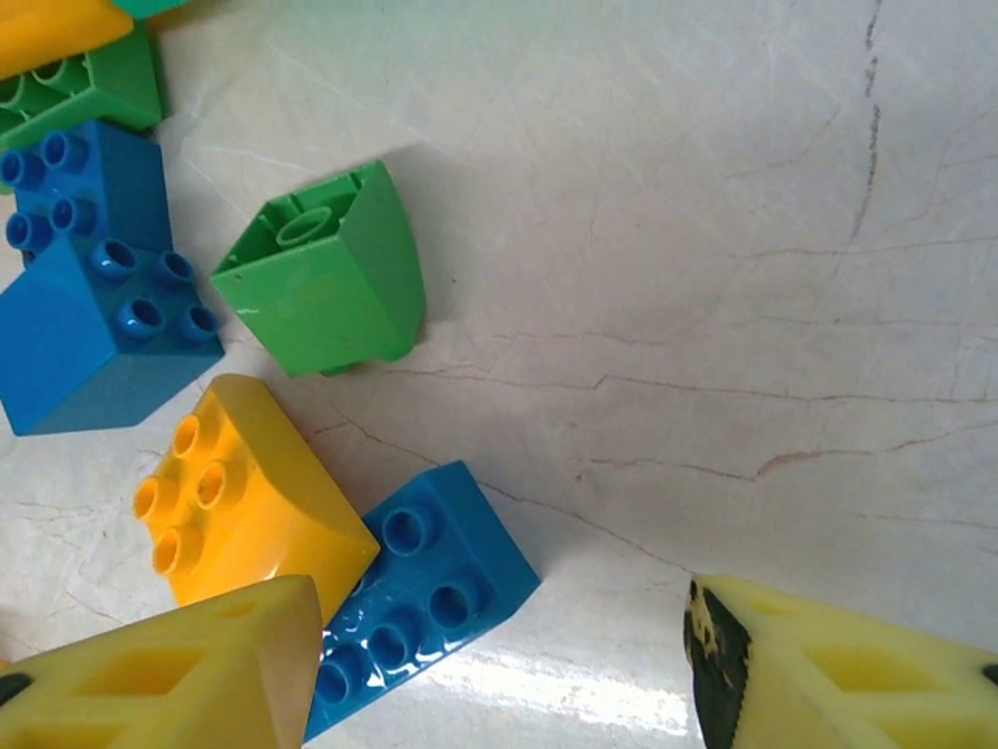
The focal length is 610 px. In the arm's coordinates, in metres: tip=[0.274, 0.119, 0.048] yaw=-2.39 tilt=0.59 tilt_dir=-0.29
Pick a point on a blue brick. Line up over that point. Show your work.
Blue brick: at (423, 599)
Where the gripper would land: (559, 550)
Error right in the picture ≈ -0.022 m
Error up in the picture ≈ -0.006 m
Picture right, in the arm's axes = (cos(yaw), sin(yaw)) = (cos(-2.39), sin(-2.39)) = (-0.731, -0.683)
Picture up, in the arm's axes = (-sin(yaw), cos(yaw)) = (0.683, -0.731)
Move = error right × picture right + error up × picture up = -0.022 × (-0.731, -0.683) + (-0.006) × (0.683, -0.731) = (0.012, 0.019) m
New position = tip + move = (0.274, 0.119) + (0.012, 0.019) = (0.286, 0.138) m
Length of the move = √(0.012² + 0.019²) = 0.022 m
Lined up before moving (within 0.02 m)? 0.022 ≥ 0.02, so no
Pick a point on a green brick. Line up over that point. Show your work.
Green brick: at (329, 281)
Where the gripper would land: (559, 550)
Error right in the picture ≈ -0.037 m
Error up in the picture ≈ 0.055 m
Picture right, in the arm's axes = (cos(yaw), sin(yaw)) = (cos(-2.39), sin(-2.39)) = (-0.731, -0.683)
Picture up, in the arm's axes = (-sin(yaw), cos(yaw)) = (0.683, -0.731)
Move = error right × picture right + error up × picture up = -0.037 × (-0.731, -0.683) + 0.055 × (0.683, -0.731) = (0.065, -0.015) m
New position = tip + move = (0.274, 0.119) + (0.065, -0.015) = (0.339, 0.104) m
Length of the move = √(0.065² + (-0.015)²) = 0.067 m
Lined up before moving (within 0.02 m)? 0.067 ≥ 0.02, so no
